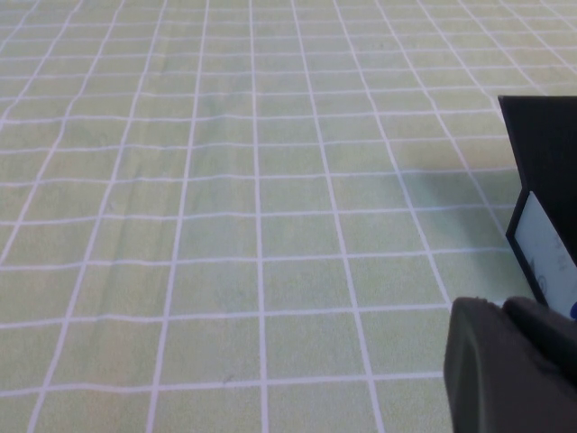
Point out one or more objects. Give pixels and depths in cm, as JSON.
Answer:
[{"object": "case", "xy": [544, 171], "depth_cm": 28.7}]

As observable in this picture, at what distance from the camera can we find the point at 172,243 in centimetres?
32.5

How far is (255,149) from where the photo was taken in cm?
40.2

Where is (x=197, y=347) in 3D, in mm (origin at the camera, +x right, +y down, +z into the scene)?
(-43, 61, 267)

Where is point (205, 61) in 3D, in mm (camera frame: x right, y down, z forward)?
(-75, -152, 512)

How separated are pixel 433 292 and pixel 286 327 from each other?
83 mm

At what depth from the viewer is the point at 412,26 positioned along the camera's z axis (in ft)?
1.924

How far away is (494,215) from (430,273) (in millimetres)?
73

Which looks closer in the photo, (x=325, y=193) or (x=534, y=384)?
(x=534, y=384)

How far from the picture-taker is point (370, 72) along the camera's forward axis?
1.642 ft

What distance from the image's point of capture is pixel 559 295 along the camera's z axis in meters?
0.276

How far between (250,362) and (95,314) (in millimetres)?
86

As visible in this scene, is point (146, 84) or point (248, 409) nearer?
point (248, 409)

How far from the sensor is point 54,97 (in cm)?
45.7

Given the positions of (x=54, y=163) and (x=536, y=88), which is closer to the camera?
(x=54, y=163)

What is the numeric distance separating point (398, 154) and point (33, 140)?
10.63 inches

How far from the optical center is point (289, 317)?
11.08 inches

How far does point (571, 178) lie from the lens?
0.285 m
